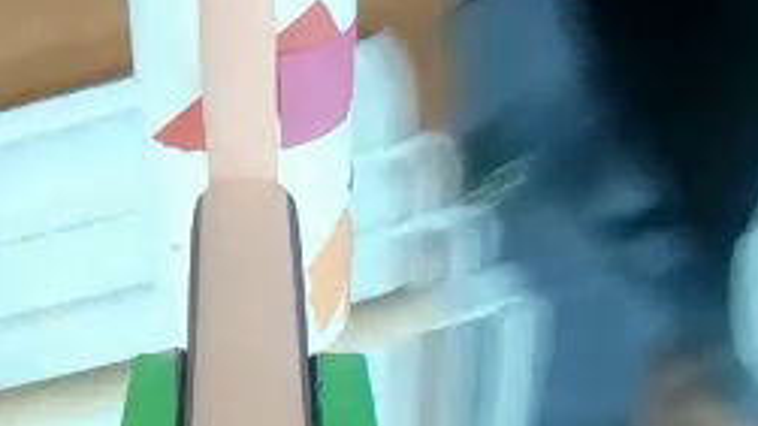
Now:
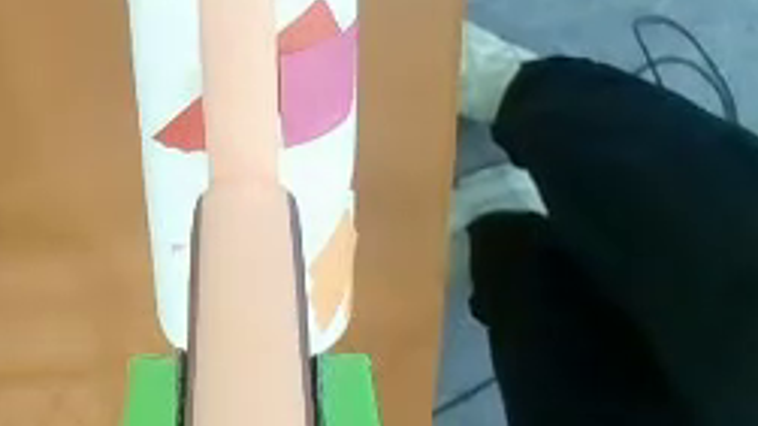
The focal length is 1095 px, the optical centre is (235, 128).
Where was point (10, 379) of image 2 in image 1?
out of view
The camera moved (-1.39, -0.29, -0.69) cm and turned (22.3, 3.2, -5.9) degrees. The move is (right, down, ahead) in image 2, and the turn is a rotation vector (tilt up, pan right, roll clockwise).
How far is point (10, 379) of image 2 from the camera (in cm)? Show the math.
Match in image 1: out of view, so can't triangulate
Estimated depth ≈ 35.9 cm
